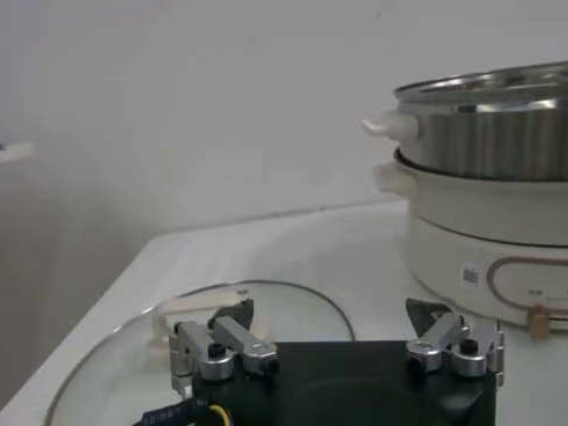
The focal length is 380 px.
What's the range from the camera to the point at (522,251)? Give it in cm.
30.6 cm
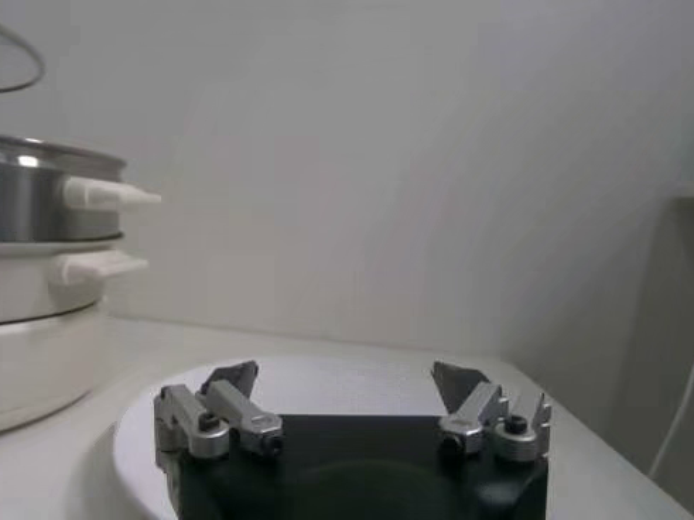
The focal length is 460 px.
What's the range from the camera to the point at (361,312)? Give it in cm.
70.7 cm
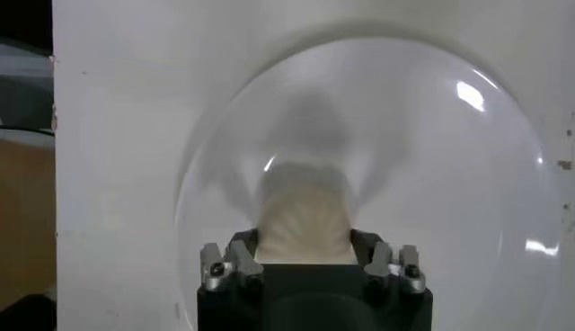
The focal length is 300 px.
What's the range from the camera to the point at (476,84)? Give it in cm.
24.4 cm
